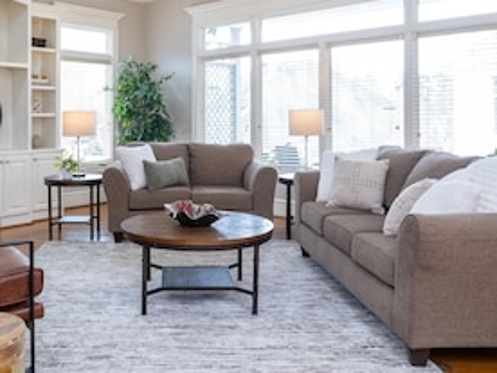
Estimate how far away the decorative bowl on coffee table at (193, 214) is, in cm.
342.0
